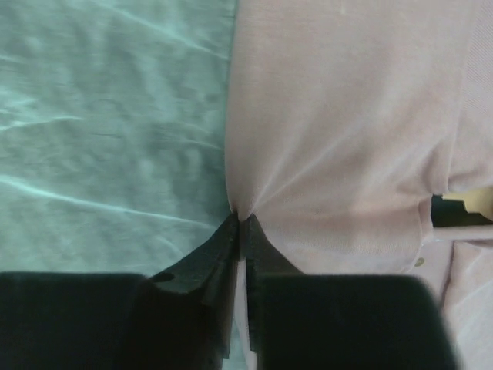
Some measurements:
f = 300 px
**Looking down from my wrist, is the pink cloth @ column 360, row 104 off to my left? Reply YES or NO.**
NO.

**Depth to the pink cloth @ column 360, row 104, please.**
About 5.0 inches.

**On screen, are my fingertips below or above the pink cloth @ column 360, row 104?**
Below.

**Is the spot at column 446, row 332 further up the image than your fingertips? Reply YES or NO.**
NO.

